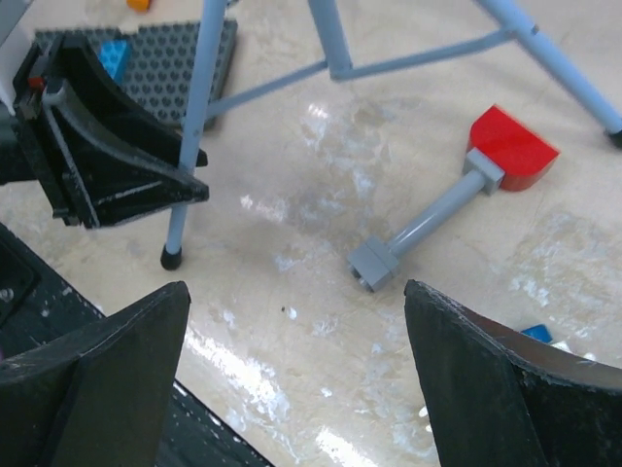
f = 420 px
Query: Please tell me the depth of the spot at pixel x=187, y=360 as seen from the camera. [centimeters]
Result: 37.6 cm.
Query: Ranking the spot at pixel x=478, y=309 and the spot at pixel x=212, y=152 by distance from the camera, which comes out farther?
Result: The spot at pixel x=212, y=152.
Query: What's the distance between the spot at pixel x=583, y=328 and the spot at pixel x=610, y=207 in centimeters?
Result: 9.7 cm.
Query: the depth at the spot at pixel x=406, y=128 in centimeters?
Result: 39.1 cm.
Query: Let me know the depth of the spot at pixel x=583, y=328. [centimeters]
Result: 31.0 cm.
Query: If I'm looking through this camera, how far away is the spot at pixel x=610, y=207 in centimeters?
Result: 33.0 cm.
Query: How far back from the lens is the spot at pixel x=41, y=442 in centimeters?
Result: 6.9 cm.
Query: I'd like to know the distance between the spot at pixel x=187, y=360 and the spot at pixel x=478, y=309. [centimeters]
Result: 25.3 cm.
